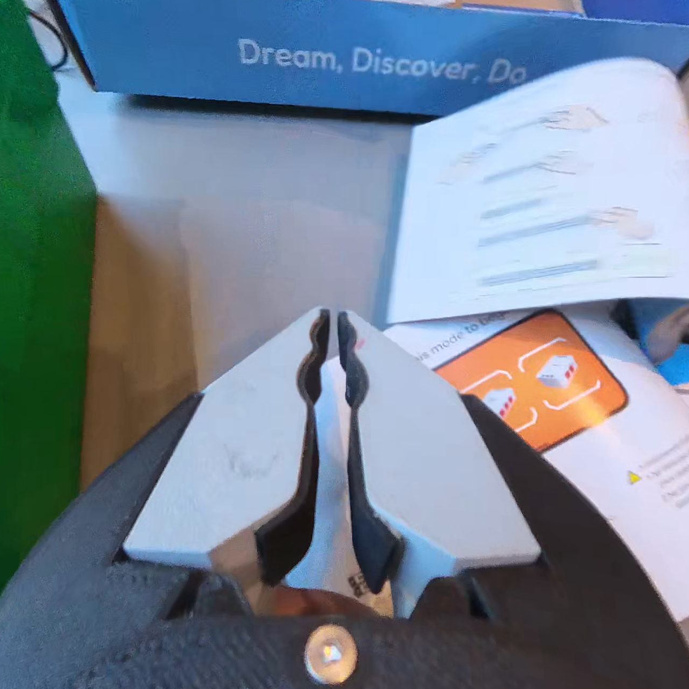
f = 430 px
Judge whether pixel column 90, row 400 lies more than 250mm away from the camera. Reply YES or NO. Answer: NO
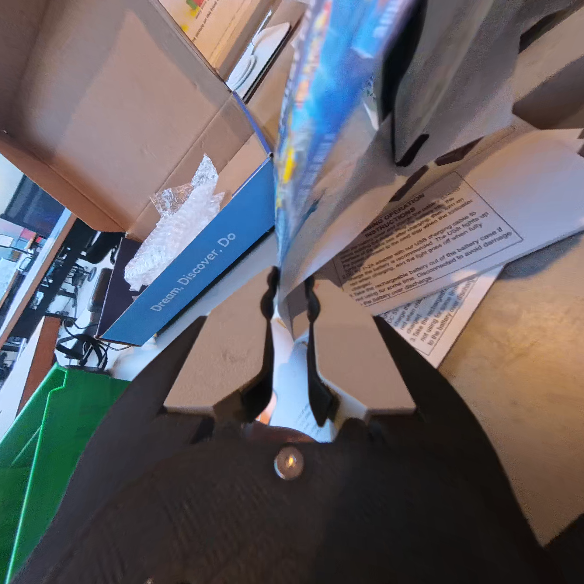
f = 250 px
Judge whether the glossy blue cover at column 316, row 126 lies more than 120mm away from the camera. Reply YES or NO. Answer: NO
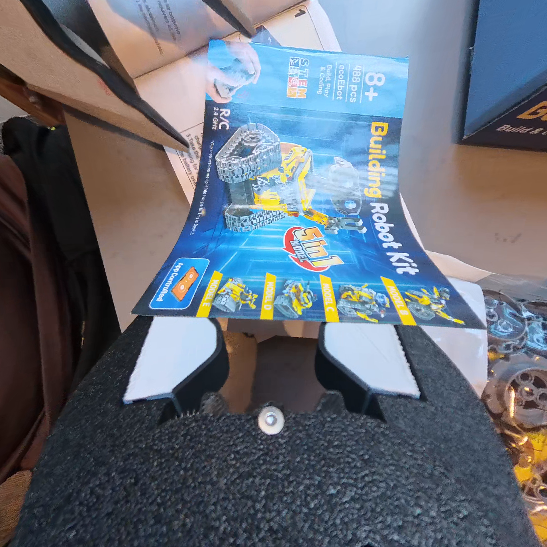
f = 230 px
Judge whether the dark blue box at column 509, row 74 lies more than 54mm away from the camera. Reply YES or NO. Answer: YES
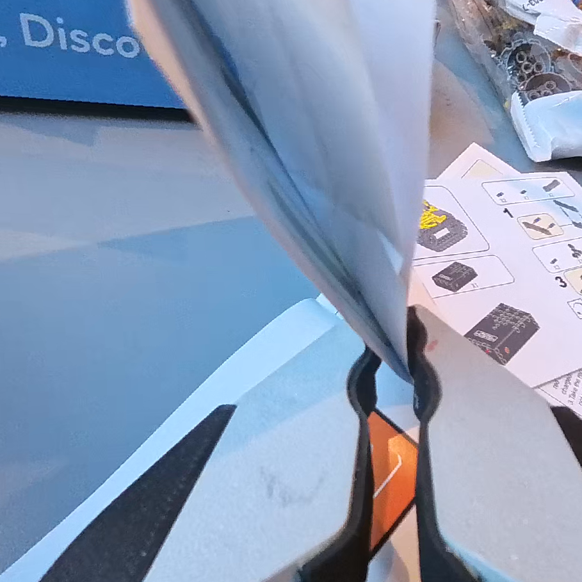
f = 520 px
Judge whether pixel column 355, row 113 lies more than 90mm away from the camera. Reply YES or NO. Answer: NO
